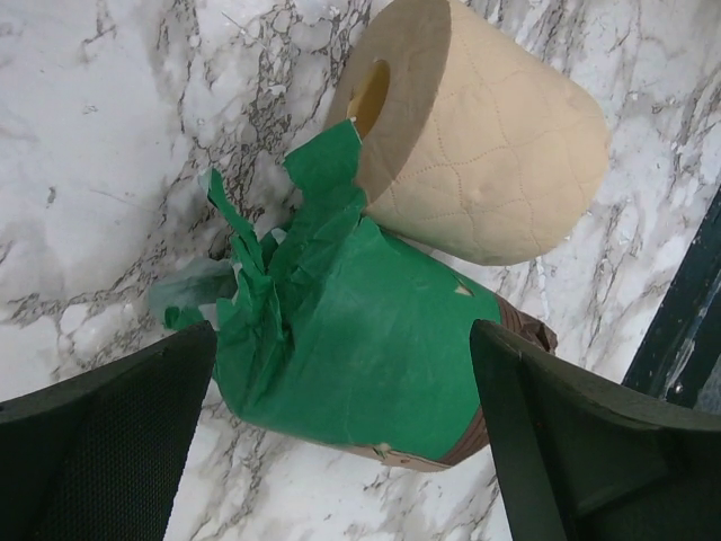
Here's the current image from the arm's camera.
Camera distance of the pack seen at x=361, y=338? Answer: 182 mm
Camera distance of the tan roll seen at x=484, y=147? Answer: 180 mm
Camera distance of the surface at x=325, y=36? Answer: 250 mm
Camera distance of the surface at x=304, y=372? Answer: 177 mm
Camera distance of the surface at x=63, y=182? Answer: 216 mm
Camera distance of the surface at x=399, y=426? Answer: 200 mm
